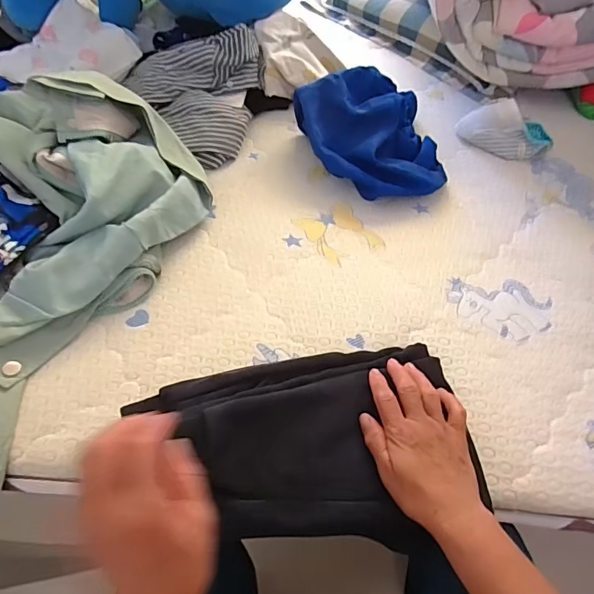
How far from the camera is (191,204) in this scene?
24.15 inches

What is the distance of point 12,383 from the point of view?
1.579 ft

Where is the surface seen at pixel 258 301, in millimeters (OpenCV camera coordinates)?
(-48, 6, 569)

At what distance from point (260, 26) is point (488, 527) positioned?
838mm

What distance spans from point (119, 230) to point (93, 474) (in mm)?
316

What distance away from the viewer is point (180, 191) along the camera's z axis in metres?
0.61

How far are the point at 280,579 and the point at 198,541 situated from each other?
2.113ft

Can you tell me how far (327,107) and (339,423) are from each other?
480 millimetres

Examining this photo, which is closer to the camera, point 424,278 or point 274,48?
point 424,278

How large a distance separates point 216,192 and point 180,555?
0.51 meters

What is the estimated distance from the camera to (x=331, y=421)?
1.432 feet

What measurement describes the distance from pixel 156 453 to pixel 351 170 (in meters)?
0.50

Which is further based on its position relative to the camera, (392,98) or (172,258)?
(392,98)

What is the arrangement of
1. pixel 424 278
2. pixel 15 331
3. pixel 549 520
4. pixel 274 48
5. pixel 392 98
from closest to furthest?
pixel 549 520 < pixel 15 331 < pixel 424 278 < pixel 392 98 < pixel 274 48

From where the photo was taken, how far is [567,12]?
0.75 metres

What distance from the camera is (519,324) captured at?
1.820 ft

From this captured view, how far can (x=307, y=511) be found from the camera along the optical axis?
413 mm

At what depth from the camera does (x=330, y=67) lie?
0.82 metres

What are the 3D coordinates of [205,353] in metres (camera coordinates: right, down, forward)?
(-0.104, 0.065, 0.520)

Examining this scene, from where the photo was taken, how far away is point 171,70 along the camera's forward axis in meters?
0.77

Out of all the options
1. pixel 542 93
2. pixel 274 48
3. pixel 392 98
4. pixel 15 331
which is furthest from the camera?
pixel 542 93

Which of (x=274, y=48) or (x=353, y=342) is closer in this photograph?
(x=353, y=342)

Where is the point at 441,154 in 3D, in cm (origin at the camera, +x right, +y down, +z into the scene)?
(25.0, -24.7, 75.1)
